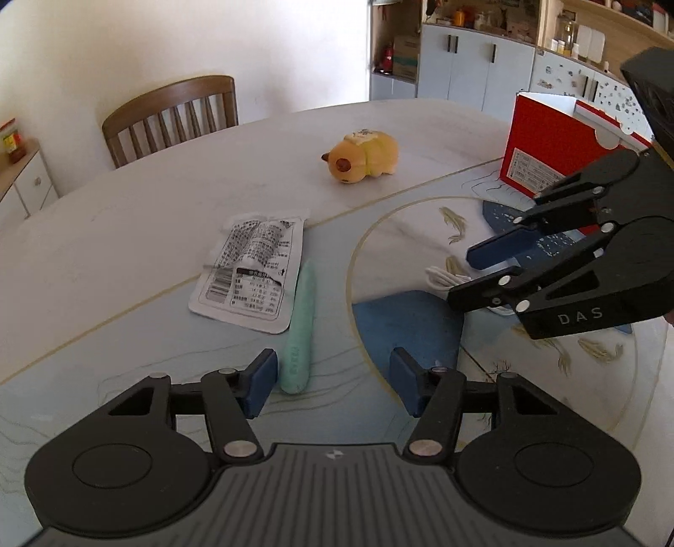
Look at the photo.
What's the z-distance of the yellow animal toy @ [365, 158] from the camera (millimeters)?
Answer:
I'd estimate 271 mm.
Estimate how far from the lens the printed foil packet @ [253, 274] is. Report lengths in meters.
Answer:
0.193 m or so.
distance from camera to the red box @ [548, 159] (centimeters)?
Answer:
Roughly 25.3 cm from the viewpoint.
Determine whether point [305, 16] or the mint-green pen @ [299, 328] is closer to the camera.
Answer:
The mint-green pen @ [299, 328] sits closer.
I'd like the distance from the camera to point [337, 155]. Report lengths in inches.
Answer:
10.6 in.
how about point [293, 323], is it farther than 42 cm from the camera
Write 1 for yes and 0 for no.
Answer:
0
